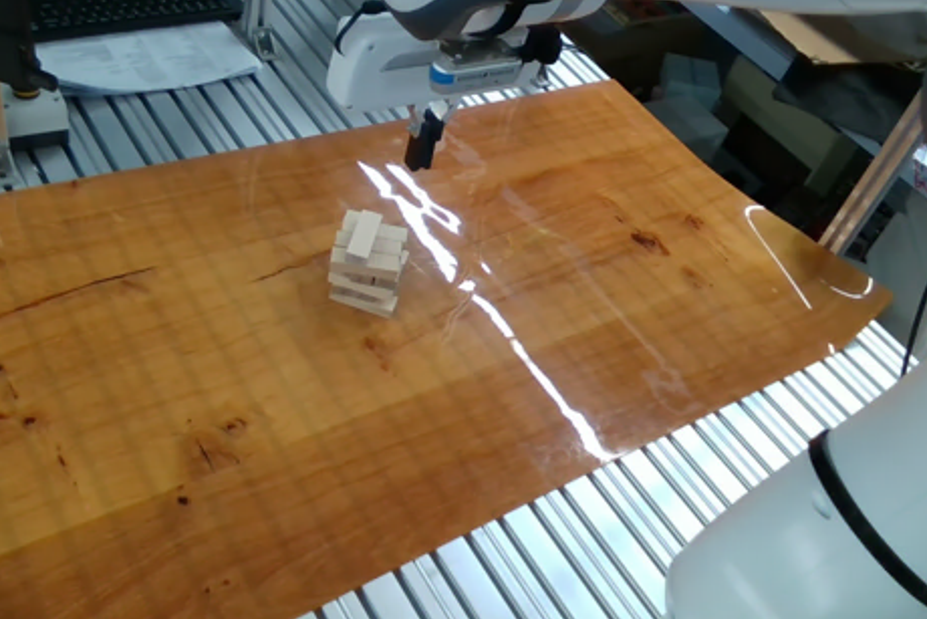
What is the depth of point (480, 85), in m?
0.821
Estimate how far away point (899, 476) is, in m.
0.451
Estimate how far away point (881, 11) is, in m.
0.441
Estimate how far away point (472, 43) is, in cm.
76.4
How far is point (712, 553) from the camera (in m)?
0.505
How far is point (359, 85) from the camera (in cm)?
74.3
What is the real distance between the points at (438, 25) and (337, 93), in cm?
19.1
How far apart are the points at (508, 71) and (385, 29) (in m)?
0.140
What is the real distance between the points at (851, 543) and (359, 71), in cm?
49.4
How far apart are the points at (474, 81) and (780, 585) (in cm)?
50.1
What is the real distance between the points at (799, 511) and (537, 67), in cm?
48.7
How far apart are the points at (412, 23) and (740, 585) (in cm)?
39.5
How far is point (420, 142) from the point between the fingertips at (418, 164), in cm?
3.8
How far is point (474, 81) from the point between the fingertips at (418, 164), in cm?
10.8
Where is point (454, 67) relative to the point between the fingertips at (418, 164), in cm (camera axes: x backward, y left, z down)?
9.1, -3.8, -7.3
